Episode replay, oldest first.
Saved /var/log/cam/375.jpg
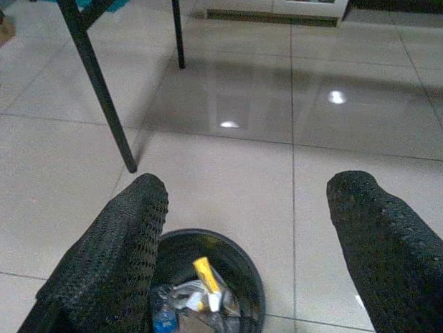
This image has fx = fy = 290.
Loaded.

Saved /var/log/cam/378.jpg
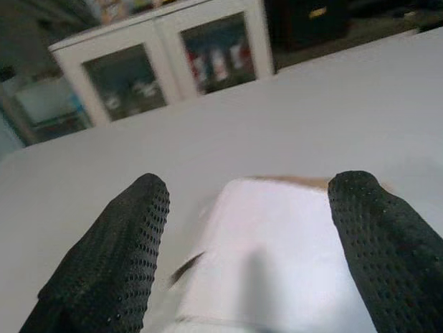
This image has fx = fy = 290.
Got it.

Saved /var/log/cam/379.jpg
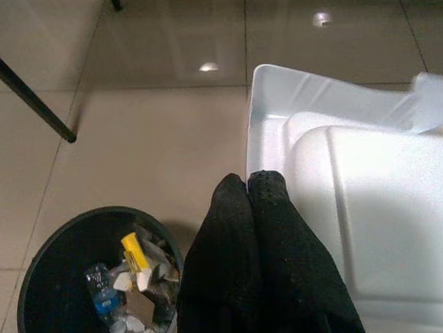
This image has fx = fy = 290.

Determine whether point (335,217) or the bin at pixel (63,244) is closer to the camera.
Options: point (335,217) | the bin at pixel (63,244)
point (335,217)
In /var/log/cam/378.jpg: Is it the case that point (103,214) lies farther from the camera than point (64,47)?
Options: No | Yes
No
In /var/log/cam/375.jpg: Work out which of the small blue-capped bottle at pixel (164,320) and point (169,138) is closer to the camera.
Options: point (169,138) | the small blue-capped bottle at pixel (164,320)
the small blue-capped bottle at pixel (164,320)
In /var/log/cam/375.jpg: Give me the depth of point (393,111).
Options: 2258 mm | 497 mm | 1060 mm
1060 mm
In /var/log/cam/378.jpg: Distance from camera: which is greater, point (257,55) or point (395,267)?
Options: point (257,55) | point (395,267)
point (257,55)
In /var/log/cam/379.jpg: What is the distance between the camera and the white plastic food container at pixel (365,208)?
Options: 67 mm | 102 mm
102 mm
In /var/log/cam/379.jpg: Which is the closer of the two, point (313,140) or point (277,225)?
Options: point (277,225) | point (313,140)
point (277,225)
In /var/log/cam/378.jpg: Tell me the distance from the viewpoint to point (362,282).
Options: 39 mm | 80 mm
80 mm
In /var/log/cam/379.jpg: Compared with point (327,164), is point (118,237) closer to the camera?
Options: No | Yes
No
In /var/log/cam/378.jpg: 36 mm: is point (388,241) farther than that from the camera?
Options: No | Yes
Yes
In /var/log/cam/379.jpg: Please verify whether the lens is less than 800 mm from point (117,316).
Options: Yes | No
Yes
